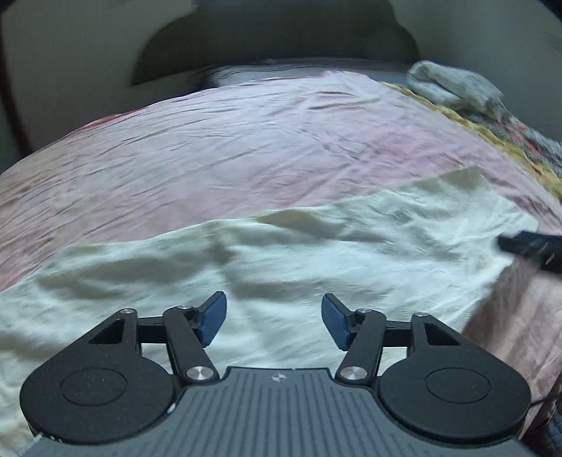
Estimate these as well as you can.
### Distance of the cream pants at (281,267) from camera < 10 centimeters? (Y/N)
N

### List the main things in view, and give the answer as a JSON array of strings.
["cream garment", "pink patterned bedsheet", "black gripper fingers", "dark rounded object in the background", "bunched-up fabric"]

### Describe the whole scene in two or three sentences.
A cream-coloured garment lies spread out on a bed covered with a pink patterned sheet. Two black gripper fingers reach in from the bottom of the view. More bunched-up fabric lies at the right side of the bed, and a dark rounded object stands behind it.

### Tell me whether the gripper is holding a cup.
No, it isn't holding a cup.

### what's the real distance point (335,161) to the cream pants at (281,267)
Reply in plain English.
Close to 19.8 centimeters.

